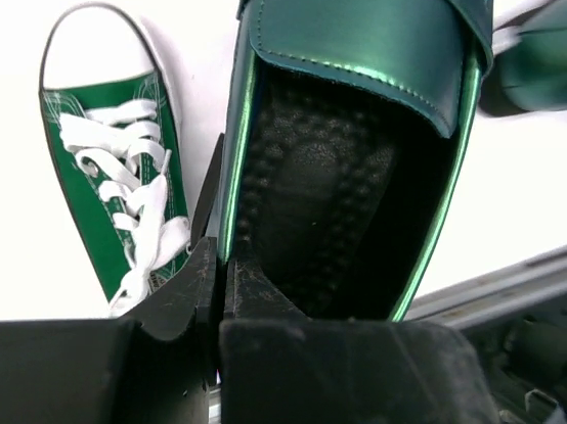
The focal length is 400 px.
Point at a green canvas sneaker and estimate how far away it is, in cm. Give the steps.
Position in the image: (108, 109)
Edges: (55, 169), (177, 144)
Size in pixels = √((177 − 55)² + (169 − 144)²) = 125 px
Physical size ≈ 8.1 cm
Distance from the camera = focal length × physical size ÷ size in pixels = 400 × 8.1 ÷ 125 = 25.9 cm
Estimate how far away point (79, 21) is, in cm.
24.7
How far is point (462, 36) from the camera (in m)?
0.115
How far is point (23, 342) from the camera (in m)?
0.032
